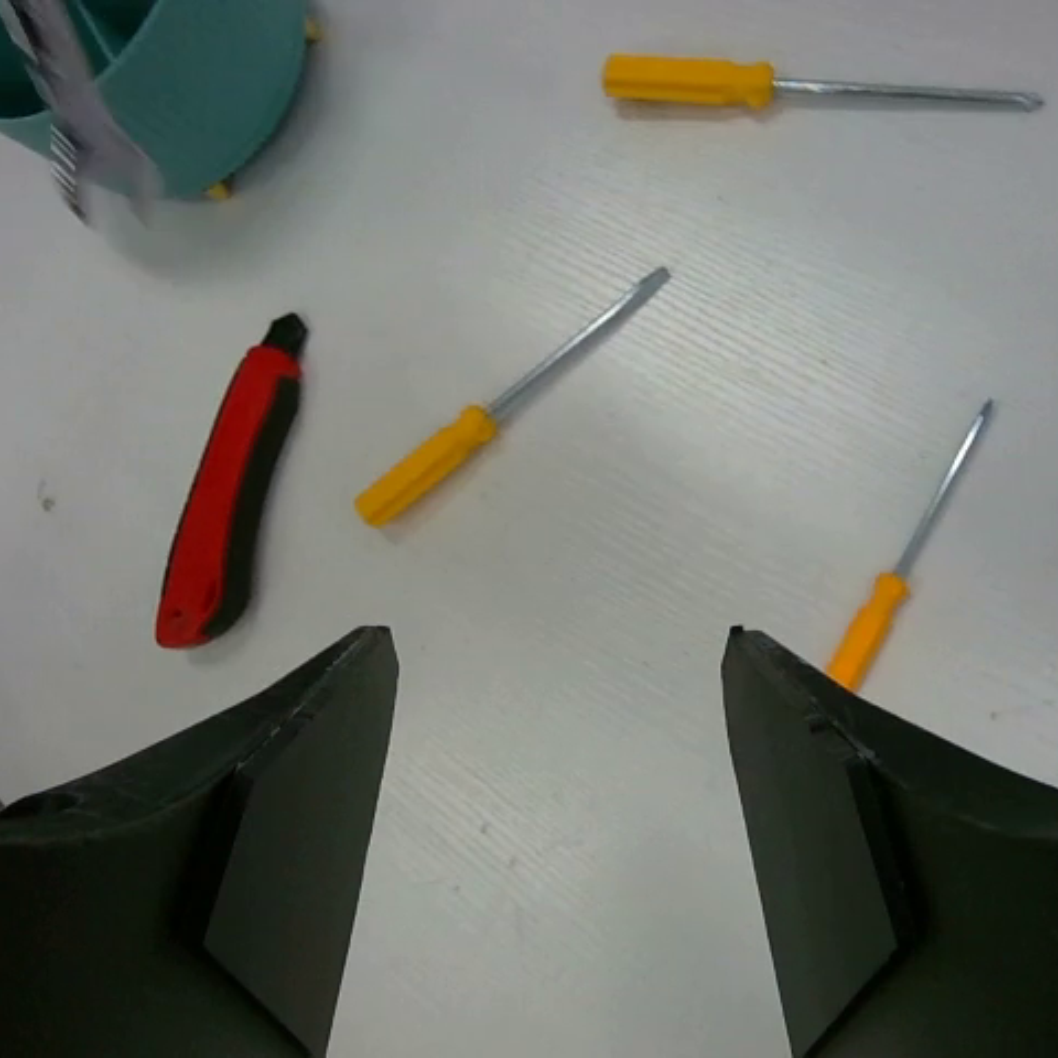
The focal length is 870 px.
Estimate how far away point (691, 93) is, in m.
0.336
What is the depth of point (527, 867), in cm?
33.4
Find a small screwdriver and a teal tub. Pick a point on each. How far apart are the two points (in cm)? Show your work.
Small screwdriver: at (706, 82), depth: about 33.1 cm
Teal tub: at (197, 76), depth: about 35.8 cm
Gap across the image: about 20.8 cm
Depth gap = 35.8 - 33.1 = 2.7 cm
Total distance = sqrt(gap across the image^2 + depth gap^2) = sqrt(20.8^2 + 2.7^2) = 21.0 cm
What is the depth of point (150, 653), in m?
0.410
